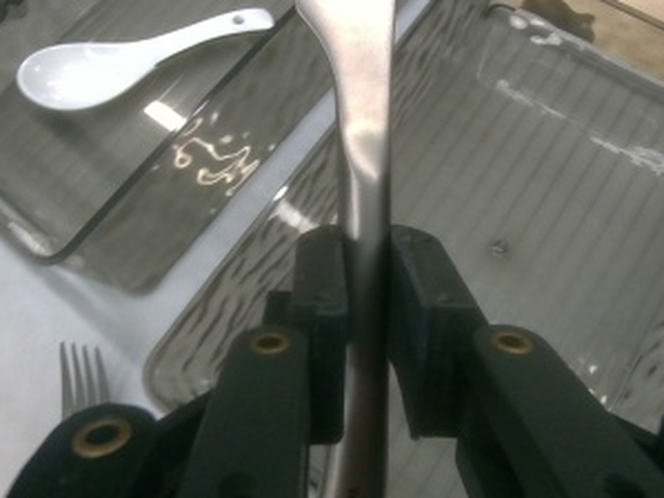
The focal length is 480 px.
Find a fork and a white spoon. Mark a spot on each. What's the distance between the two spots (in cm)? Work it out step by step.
Fork: pixel (85, 387), depth ≈ 22.2 cm
White spoon: pixel (72, 76), depth ≈ 24.8 cm
Gap in the image plane ≈ 15.4 cm
Depth gap = 24.8 − 22.2 = 2.6 cm
Straight-line distance = √(gap in the image plane² + depth gap²) = √(15.4² + 2.6²) = 15.6 cm
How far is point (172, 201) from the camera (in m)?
0.199
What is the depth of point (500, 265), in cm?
22.8
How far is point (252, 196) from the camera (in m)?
0.246
